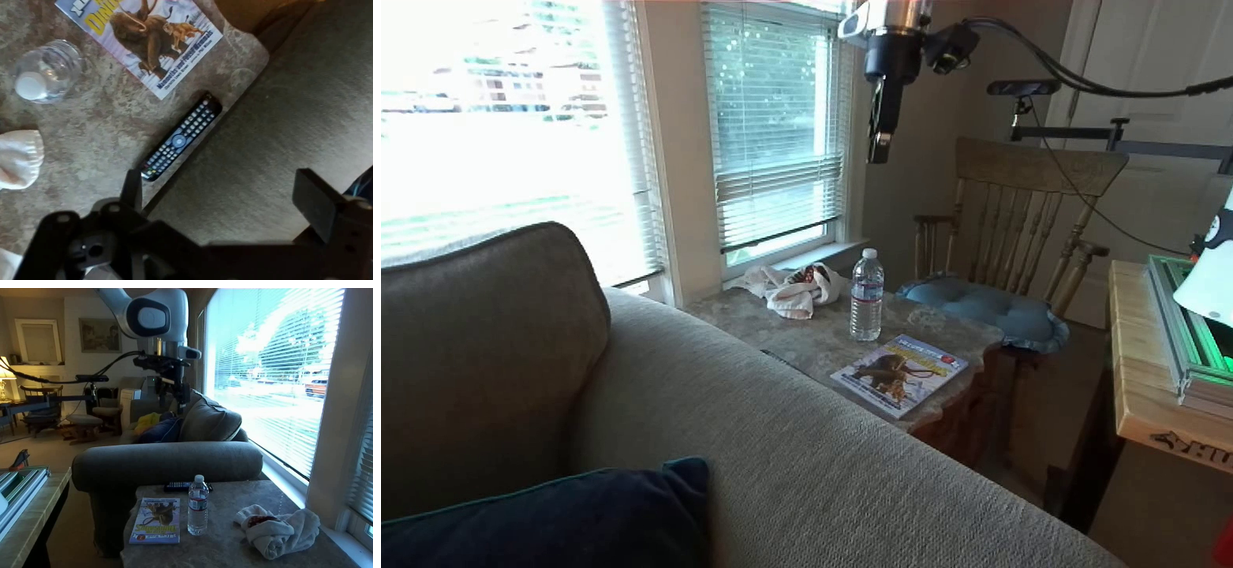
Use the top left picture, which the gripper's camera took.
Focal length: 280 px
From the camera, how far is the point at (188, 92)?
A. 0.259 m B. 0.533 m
B
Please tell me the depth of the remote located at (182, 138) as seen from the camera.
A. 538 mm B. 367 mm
A
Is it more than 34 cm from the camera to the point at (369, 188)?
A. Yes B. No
A
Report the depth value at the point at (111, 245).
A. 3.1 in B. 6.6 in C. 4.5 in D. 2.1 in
C
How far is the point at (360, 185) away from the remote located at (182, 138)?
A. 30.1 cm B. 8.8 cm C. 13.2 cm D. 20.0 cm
A
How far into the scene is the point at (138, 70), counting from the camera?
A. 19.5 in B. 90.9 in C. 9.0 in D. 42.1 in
A
